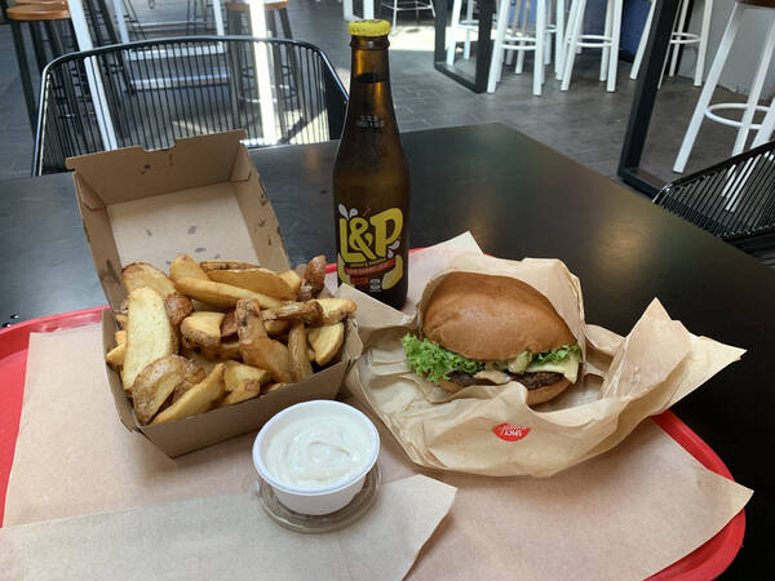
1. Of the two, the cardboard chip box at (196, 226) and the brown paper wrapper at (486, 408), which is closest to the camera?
The brown paper wrapper.
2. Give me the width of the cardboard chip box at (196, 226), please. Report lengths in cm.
About 14.0 centimeters.
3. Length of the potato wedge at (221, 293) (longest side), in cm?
About 6.9 centimeters.
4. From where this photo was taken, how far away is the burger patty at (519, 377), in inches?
About 21.4 inches.
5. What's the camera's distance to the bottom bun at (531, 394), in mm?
About 525 millimeters.
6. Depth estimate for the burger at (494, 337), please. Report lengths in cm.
About 54.1 centimeters.
